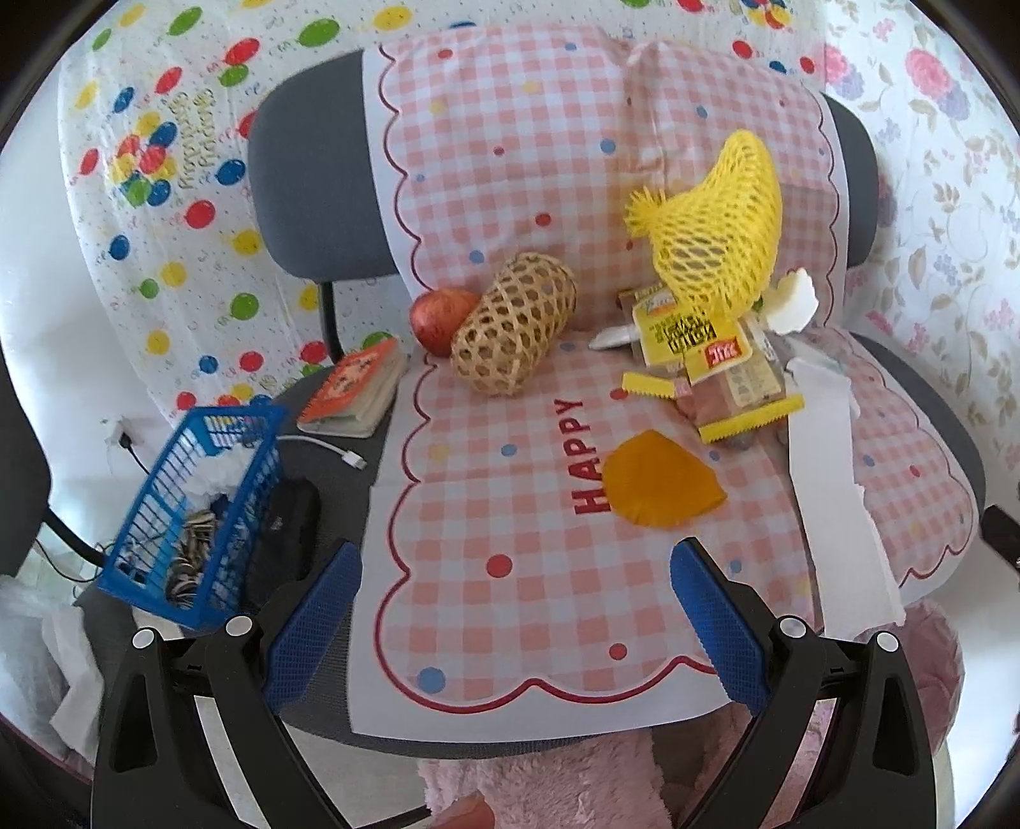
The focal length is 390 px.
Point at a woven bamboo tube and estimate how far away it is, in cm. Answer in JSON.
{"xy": [514, 332], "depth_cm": 29.2}
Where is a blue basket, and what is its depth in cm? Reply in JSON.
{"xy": [190, 504], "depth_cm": 21.9}
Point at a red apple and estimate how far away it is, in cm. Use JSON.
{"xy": [439, 319], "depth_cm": 36.0}
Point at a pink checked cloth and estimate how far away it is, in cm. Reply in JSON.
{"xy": [510, 511], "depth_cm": 24.6}
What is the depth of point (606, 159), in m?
0.294
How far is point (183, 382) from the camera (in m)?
0.513
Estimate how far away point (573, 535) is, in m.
0.227
